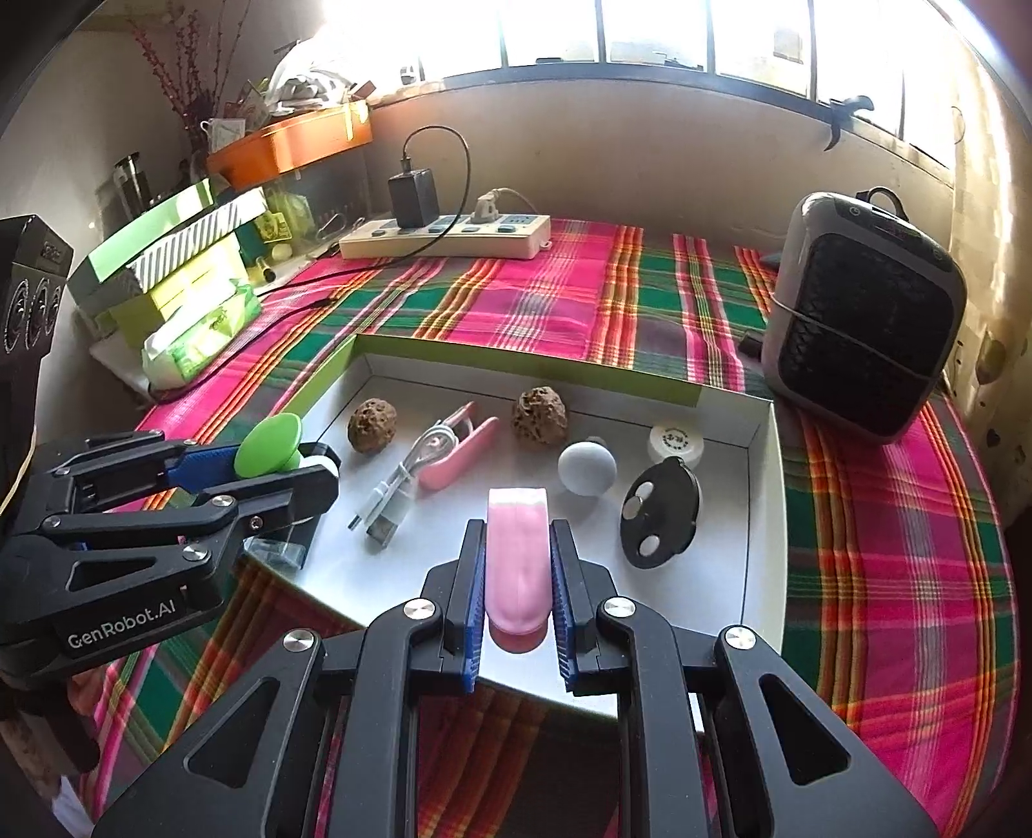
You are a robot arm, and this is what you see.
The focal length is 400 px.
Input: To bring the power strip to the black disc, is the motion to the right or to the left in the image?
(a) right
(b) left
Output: a
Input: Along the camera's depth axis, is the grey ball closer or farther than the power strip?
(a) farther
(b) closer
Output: b
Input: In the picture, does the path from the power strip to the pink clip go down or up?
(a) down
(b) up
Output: a
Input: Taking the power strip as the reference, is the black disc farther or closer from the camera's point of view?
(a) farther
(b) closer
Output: b
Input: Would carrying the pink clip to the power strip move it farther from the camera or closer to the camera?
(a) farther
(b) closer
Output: a
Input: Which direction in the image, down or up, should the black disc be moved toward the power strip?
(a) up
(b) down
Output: a
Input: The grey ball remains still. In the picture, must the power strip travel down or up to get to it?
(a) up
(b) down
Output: b
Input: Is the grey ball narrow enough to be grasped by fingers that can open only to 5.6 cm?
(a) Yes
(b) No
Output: a
